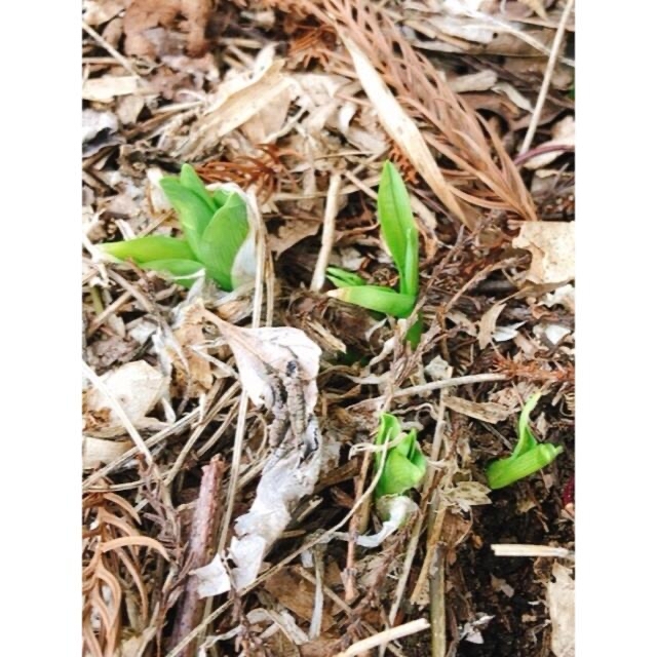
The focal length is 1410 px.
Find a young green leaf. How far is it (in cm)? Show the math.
Pixel: (397, 225)
Edges: (386, 161), (411, 294)
Apparent span = √((411 − 386)² + (294 − 161)²) = 135 px
Actual span ≈ 4.8 cm
Distance from the camera = focal length × actual span ÷ apparent span = 1410 × 4.8 ÷ 135 = 50.1 cm
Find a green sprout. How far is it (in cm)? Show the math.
Pixel: (400, 256)
Edges: (382, 311), (396, 169)
Apparent span = √((396 − 382)² + (311 − 169)²) = 143 px
Actual span ≈ 5.0 cm
Distance from the camera = focal length × actual span ÷ apparent span = 1410 × 5.0 ÷ 143 = 49.3 cm
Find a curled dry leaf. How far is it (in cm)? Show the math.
Pixel: (291, 438)
Edges: (247, 584), (291, 330)
Apparent span = √((291 − 247)² + (584 − 330)²) = 258 px
Actual span ≈ 9.0 cm
Distance from the camera = focal length × actual span ÷ apparent span = 1410 × 9.0 ÷ 258 = 49.2 cm
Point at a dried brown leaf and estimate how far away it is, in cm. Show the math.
Pixel: (402, 127)
Edges: (339, 31), (470, 228)
Apparent span = √((470 − 339)² + (228 − 31)²) = 237 px
Actual span ≈ 8.5 cm
Distance from the camera = focal length × actual span ÷ apparent span = 1410 × 8.5 ÷ 237 = 50.6 cm
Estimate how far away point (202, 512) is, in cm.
49.1
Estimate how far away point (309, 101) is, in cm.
51.1
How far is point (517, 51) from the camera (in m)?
0.504
